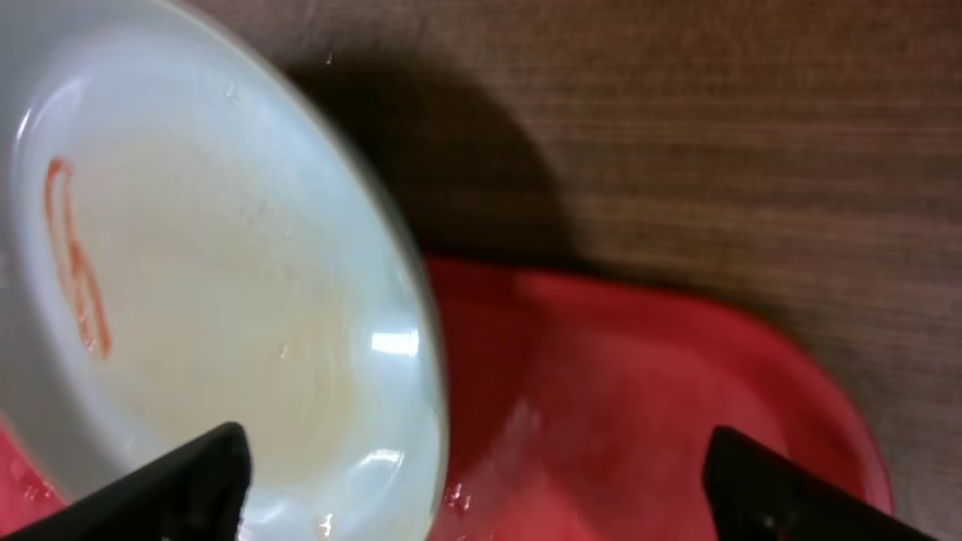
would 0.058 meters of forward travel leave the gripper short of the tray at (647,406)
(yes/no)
No

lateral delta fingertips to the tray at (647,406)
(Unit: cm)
Best guess: 4.3 centimeters to the right.

